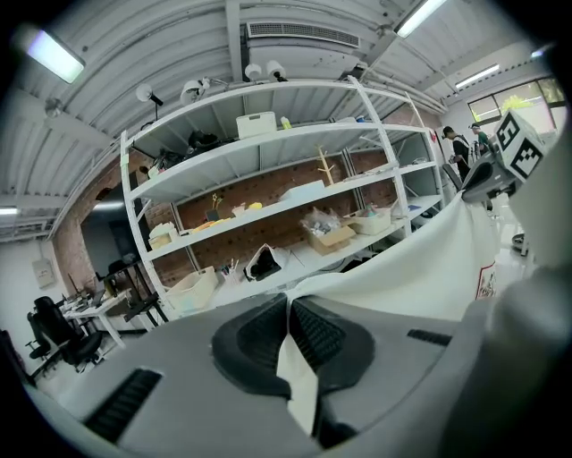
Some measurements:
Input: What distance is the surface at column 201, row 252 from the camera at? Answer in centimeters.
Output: The camera is 127 centimeters from the surface at column 201, row 252.
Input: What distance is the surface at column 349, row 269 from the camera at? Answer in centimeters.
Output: The camera is 128 centimeters from the surface at column 349, row 269.
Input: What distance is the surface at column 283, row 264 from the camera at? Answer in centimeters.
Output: The camera is 87 centimeters from the surface at column 283, row 264.
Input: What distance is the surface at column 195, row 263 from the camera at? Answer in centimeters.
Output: The camera is 120 centimeters from the surface at column 195, row 263.
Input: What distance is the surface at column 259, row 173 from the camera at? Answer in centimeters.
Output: The camera is 126 centimeters from the surface at column 259, row 173.
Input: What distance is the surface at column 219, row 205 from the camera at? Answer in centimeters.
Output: The camera is 126 centimeters from the surface at column 219, row 205.
